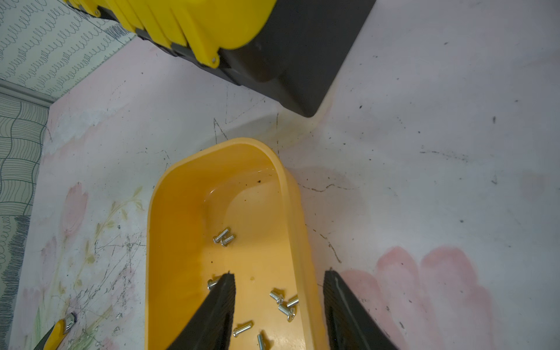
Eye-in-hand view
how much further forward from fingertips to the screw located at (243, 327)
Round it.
About 5 centimetres along the axis.
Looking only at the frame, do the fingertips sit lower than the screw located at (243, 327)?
Nope.
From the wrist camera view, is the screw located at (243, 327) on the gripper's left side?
Yep.
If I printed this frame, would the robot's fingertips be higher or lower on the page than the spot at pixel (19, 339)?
In the frame, the robot's fingertips appear higher than the spot at pixel (19, 339).
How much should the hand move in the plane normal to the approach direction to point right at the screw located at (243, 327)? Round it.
Move the gripper 4 centimetres left and 14 centimetres down.
